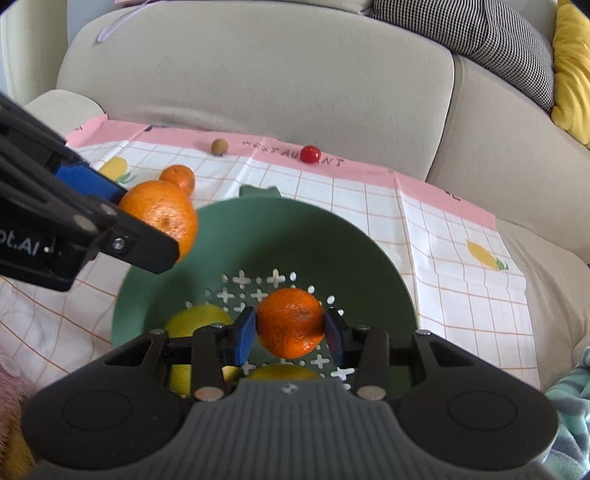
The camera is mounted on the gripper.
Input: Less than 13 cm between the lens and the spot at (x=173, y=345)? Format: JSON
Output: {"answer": true}
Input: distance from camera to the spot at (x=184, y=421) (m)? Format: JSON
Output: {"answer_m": 0.046}
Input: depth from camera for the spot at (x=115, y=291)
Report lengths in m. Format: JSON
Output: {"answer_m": 0.228}
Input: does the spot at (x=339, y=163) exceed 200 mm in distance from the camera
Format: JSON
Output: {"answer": true}
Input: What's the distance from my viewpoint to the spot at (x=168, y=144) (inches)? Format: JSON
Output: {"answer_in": 15.9}
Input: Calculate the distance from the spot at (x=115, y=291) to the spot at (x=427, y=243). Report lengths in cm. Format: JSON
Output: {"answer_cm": 37.5}
